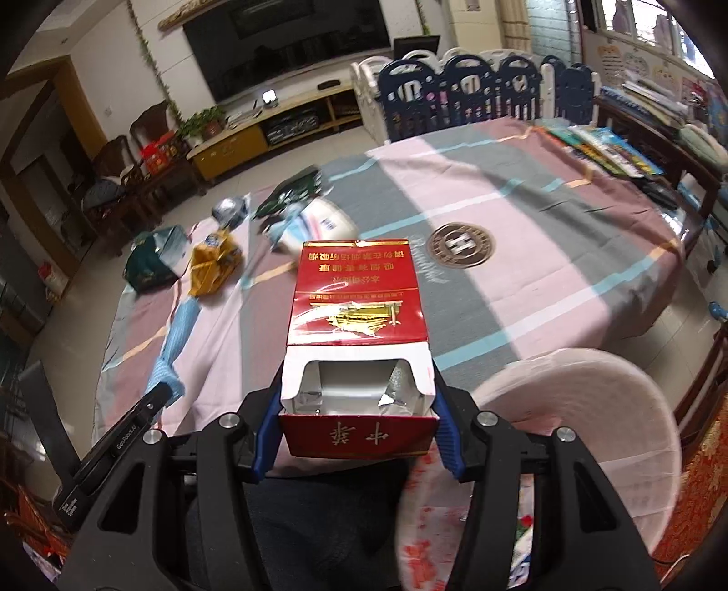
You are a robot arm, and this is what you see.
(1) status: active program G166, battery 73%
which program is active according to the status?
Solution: program G166
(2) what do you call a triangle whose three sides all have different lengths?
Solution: it's called a scalene triangle.
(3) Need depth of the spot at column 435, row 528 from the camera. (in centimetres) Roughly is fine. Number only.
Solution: 18
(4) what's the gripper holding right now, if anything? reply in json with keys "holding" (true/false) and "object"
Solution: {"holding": true, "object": "open red and white cardboard box"}
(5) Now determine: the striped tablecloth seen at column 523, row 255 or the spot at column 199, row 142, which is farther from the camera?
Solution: spot at column 199, row 142
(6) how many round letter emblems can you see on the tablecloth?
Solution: just one
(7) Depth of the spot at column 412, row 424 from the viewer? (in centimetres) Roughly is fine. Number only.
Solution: 9
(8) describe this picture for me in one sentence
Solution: a black gripper holds up an open red box in front of a table with a striped cloth and some crumpled wrappers on it, in a room with a tv and chairs in the background.
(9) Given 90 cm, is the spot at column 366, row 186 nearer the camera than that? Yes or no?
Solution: yes
